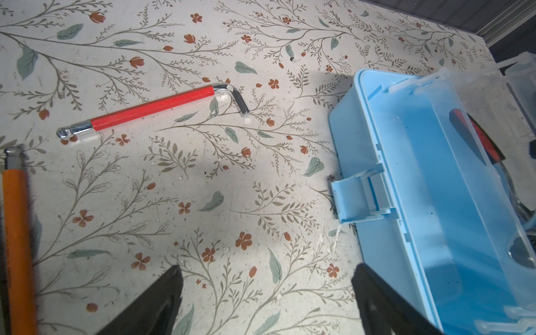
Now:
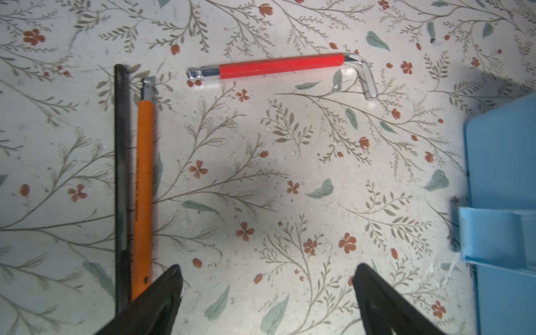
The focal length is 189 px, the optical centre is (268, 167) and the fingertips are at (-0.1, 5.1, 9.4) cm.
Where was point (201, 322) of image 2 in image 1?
out of view
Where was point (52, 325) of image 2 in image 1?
out of view
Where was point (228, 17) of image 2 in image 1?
[99, 75]
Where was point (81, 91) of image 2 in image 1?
out of view
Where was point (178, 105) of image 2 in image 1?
[54, 164]
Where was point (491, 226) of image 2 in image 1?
[351, 190]
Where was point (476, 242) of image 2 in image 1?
[346, 206]
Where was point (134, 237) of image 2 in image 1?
[10, 307]
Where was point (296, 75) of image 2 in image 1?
[174, 111]
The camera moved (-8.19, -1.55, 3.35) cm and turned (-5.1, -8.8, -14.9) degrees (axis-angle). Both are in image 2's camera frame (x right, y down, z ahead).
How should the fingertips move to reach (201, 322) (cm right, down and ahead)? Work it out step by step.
Match in image 1: out of view, so can't triangulate
Estimated depth: about 14.0 cm
Right of the camera: about -5.0 cm
Down from the camera: about 10.8 cm
From the fingertips = (right, down, depth) - fingertips = (-5.0, 10.8, 14.0) - (-0.1, 5.1, 9.4) = (-4.9, 5.7, 4.6) cm
Between the fingers? no
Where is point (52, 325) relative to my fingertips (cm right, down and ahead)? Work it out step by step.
Match in image 1: out of view, so can't triangulate
Estimated depth: about 12.5 cm
Right of the camera: about -14.4 cm
Down from the camera: about 9.8 cm
From the fingertips = (right, down, depth) - fingertips = (-14.4, 9.8, 12.5) - (-0.1, 5.1, 9.4) = (-14.3, 4.7, 3.1) cm
Between the fingers? no
